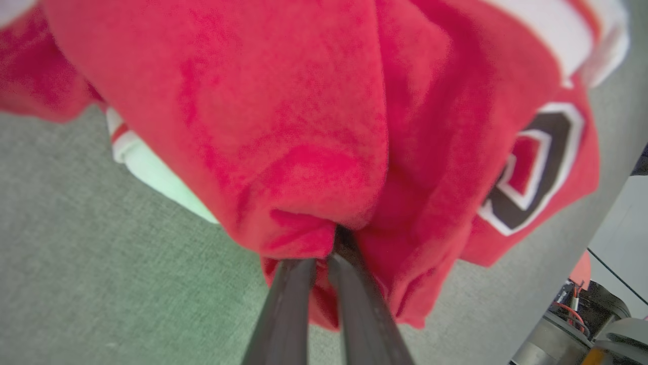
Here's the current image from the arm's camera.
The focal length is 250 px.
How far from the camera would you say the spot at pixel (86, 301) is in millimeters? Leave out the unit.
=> 90
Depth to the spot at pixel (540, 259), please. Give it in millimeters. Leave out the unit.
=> 183
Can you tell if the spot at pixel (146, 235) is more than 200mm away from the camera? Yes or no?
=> no
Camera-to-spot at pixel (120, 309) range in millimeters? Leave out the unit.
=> 94
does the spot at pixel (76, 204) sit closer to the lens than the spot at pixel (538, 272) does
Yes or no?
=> yes
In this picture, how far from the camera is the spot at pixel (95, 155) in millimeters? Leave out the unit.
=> 85
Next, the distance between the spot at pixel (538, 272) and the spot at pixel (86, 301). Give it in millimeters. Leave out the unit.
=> 277
